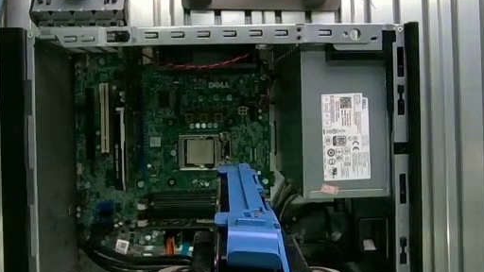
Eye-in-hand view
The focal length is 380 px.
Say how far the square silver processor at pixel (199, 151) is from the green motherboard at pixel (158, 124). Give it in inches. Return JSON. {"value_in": 2.5}
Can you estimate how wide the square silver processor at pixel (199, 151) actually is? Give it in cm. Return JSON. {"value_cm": 5.1}
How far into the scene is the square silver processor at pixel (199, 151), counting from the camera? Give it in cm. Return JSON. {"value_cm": 46.3}
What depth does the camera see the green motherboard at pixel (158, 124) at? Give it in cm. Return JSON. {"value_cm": 46.8}
